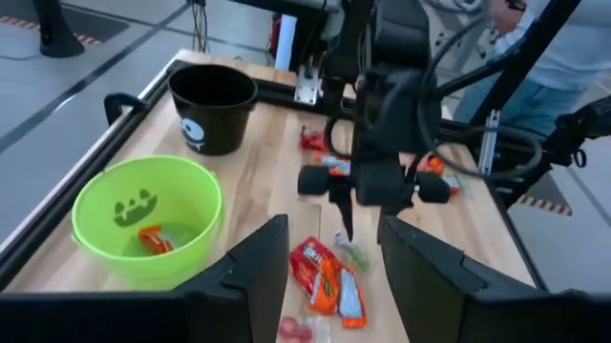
How far must the end effector move forward until its tips are level with the green bucket near (x=156, y=190)? Use inches.
~11.0 inches.
The green bucket near (x=156, y=190), left or right of the fingertips, and how much? Use inches.
8.4 inches left.
